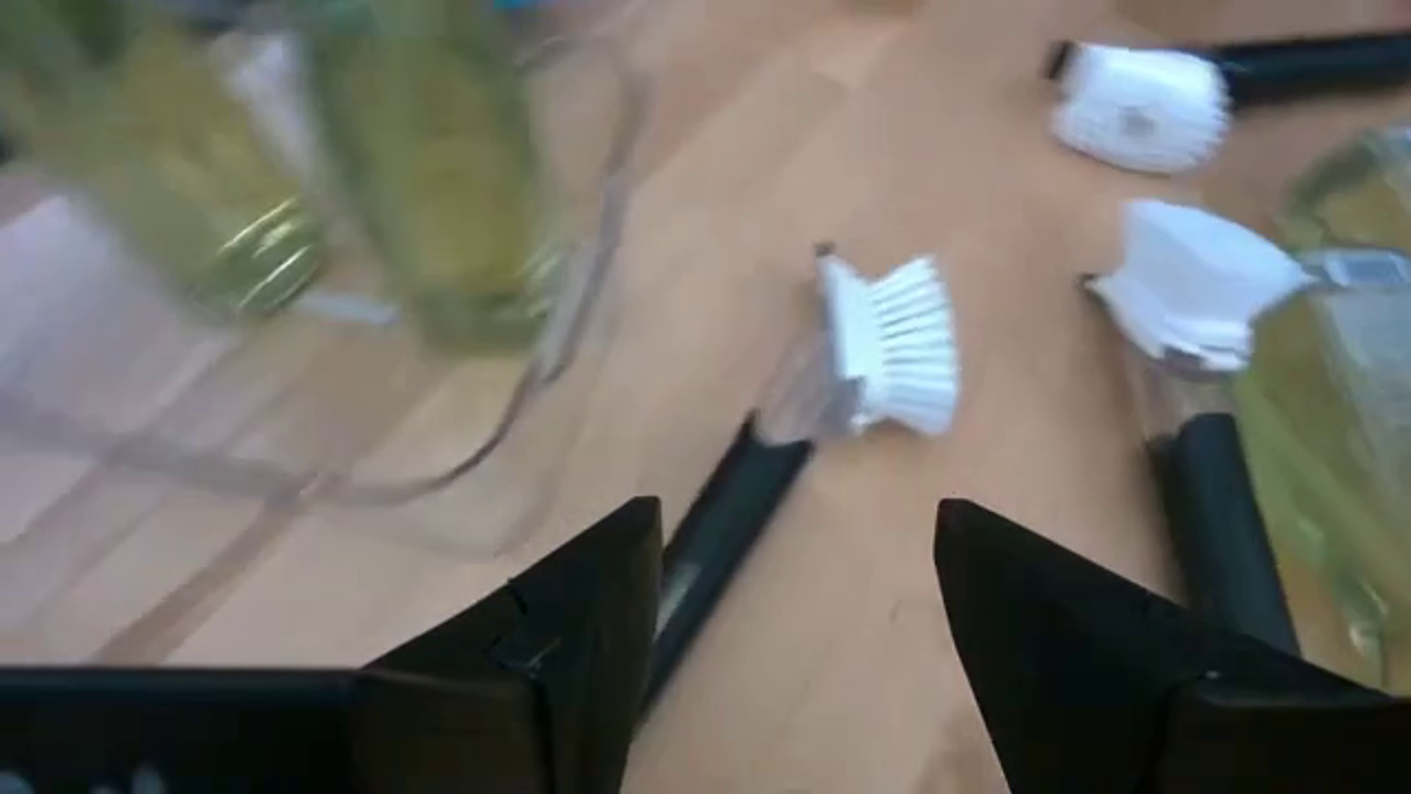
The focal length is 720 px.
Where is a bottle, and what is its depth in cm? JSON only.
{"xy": [124, 117], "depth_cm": 24.2}
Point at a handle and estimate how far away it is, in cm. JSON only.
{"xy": [1198, 459], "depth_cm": 27.9}
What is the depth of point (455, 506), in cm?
28.4
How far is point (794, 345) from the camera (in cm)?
33.0
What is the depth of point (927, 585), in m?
0.089
